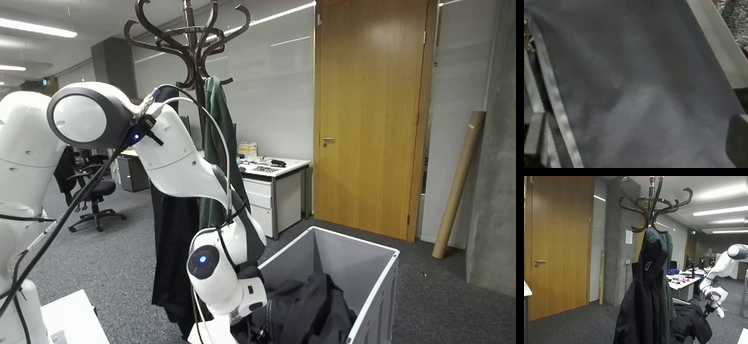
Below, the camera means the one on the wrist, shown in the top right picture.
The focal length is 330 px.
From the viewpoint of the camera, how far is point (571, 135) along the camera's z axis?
0.558ft

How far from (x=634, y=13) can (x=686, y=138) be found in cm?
7.6

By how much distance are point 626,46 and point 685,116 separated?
49 mm

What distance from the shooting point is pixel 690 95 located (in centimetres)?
19.2

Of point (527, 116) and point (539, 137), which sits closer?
point (539, 137)

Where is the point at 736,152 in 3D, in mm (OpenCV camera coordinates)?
(44, 31, 160)

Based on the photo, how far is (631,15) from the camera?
0.635 ft

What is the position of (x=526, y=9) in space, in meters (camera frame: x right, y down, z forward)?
(-0.062, -0.043, 0.179)

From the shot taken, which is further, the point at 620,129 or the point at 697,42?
the point at 697,42

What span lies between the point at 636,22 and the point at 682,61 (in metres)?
0.034

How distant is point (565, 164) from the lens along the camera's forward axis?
16.8 cm

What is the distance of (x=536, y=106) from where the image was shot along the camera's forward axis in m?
0.172

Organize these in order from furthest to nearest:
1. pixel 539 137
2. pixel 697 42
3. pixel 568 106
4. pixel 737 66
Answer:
pixel 737 66
pixel 697 42
pixel 568 106
pixel 539 137

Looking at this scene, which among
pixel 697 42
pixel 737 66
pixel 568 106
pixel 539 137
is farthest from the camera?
pixel 737 66

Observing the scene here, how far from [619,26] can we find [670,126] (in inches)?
2.43

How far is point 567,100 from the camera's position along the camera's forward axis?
0.174 m

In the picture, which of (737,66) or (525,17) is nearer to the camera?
(525,17)

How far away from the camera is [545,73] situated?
0.175 metres

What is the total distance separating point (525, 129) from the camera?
0.443ft

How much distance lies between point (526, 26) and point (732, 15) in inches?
34.93

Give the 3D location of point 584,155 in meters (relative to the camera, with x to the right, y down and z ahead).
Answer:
(-0.027, 0.037, 0.169)

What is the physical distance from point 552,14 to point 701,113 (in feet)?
0.326

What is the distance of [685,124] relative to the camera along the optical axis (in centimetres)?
18.6
